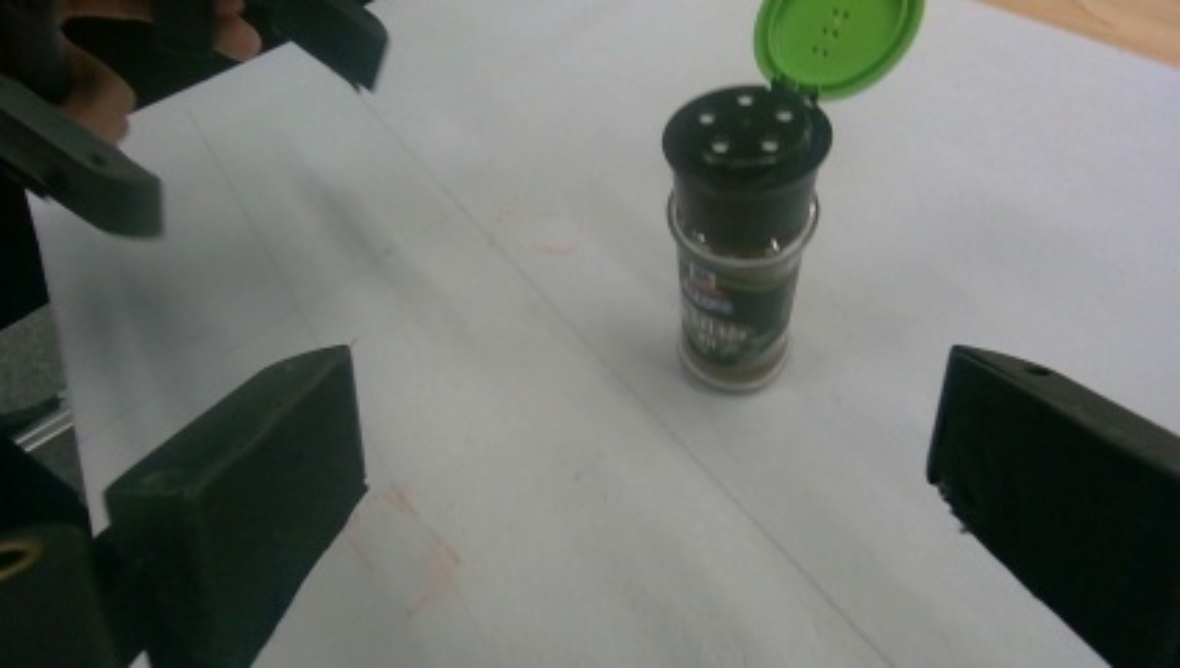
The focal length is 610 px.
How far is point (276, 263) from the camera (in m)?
0.301
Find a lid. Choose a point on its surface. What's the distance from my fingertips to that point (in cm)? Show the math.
Where the fingertips would meet: at (636, 368), depth ≈ 11.2 cm
Lid: at (830, 43), depth ≈ 15.7 cm
Forward = object depth - fingertip depth = 15.7 - 11.2 = 4.5 cm
Right of the fingertips ≈ 5.4 cm
Down from the fingertips ≈ -8.2 cm
Distance = sqrt(forward^2 + right^2 + down^2) = sqrt(4.5^2 + 5.4^2 + (-8.2)^2) = 10.8 cm
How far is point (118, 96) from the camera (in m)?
0.210
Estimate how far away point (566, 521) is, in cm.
20.7
